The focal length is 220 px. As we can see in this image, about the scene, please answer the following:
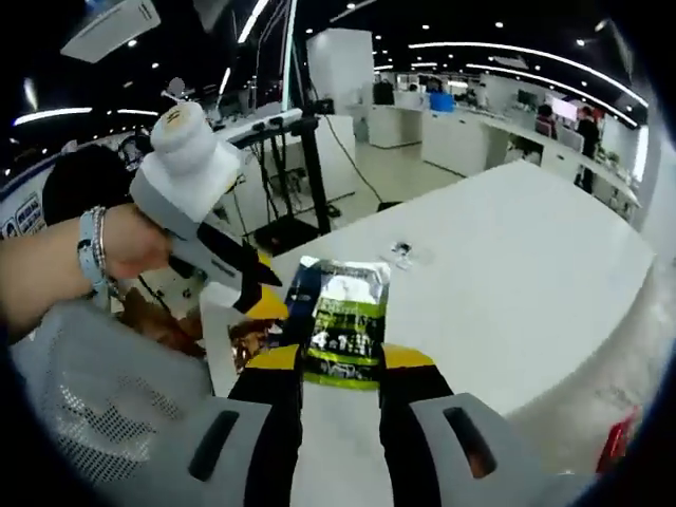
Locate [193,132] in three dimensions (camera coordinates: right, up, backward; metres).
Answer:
(-0.088, 0.070, -0.099)

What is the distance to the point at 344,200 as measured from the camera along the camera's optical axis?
2.019 m

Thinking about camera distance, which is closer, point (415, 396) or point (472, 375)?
point (415, 396)

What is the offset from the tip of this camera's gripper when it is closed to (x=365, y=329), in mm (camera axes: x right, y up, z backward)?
(15, -25, -88)

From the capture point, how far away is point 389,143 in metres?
3.109

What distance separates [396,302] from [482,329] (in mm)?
103

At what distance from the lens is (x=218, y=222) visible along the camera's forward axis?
0.196 m

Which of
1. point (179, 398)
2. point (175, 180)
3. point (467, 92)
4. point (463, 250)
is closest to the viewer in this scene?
point (175, 180)

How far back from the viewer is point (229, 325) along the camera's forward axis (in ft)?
0.758

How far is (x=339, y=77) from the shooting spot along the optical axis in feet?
9.958

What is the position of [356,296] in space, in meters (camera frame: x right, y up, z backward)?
(0.019, -0.053, -0.251)

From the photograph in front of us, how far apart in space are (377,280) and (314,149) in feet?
1.247

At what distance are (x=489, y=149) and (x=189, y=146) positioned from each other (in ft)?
9.590

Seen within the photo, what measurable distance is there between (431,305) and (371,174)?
7.867 ft

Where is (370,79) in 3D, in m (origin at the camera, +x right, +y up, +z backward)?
(0.558, 3.130, -3.212)

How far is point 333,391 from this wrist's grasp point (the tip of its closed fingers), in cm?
8.3

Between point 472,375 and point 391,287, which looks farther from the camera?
point 391,287

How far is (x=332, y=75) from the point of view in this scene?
2.980m

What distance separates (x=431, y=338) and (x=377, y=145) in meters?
3.535

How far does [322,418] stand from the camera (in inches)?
5.85

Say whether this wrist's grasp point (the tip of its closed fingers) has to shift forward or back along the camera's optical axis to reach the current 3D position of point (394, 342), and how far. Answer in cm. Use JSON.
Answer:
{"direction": "forward", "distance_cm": 7.3}

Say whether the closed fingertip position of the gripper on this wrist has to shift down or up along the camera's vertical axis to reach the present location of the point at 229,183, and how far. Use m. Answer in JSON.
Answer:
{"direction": "up", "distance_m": 0.100}

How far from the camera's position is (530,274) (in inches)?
9.15

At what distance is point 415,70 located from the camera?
3659 mm

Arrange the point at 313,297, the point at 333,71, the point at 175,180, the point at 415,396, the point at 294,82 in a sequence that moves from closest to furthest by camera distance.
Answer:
the point at 415,396 < the point at 175,180 < the point at 313,297 < the point at 294,82 < the point at 333,71

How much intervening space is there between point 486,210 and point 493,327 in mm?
271

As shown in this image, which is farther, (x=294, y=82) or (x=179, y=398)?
(x=294, y=82)
